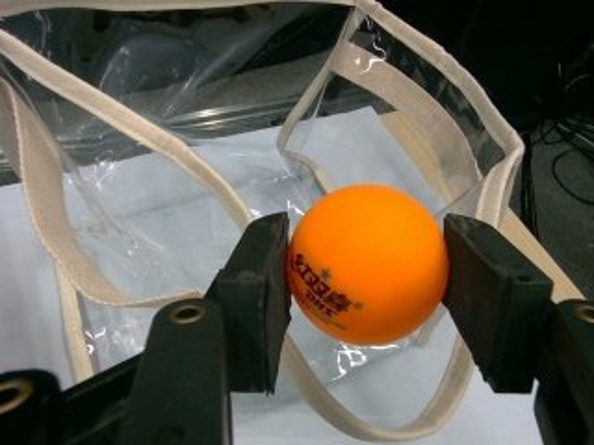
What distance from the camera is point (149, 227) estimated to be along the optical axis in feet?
1.198

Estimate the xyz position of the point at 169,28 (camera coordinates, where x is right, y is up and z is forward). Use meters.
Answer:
(-0.075, 0.115, 0.245)

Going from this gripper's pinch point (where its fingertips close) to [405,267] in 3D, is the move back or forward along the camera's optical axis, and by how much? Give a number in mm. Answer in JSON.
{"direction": "back", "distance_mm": 39}

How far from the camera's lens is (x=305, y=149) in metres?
0.446

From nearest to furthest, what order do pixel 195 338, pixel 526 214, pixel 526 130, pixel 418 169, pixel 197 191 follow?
pixel 195 338, pixel 197 191, pixel 418 169, pixel 526 214, pixel 526 130

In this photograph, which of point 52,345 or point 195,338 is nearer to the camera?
point 195,338

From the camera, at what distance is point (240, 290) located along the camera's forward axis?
0.230ft

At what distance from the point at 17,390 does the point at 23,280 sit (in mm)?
315

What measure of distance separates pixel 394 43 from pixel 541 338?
26.6 centimetres

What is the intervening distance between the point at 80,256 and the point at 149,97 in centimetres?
12.5

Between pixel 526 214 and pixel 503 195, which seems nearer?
pixel 503 195

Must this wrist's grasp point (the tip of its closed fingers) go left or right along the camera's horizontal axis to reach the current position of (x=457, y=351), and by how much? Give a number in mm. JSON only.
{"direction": "right", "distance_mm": 48}

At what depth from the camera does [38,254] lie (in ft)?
1.112

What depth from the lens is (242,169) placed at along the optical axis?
0.409 meters

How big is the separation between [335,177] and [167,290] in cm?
20.1

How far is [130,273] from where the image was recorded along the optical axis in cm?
33.9

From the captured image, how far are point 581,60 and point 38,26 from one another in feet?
5.926

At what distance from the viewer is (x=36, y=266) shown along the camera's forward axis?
1.094ft

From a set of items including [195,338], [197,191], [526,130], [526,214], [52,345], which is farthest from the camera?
[526,130]

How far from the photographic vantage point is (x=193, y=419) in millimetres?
49

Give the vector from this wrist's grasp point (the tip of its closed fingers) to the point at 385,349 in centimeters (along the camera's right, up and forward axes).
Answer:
(5.5, -9.7, 21.8)

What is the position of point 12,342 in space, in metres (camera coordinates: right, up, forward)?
(-0.200, -0.085, 0.301)

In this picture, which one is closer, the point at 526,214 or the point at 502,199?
the point at 502,199

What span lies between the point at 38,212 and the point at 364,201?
6.81 inches

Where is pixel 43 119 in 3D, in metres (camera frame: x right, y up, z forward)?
(-0.125, 0.051, 0.211)

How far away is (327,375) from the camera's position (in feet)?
1.028

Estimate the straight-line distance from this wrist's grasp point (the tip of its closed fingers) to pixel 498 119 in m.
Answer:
0.143
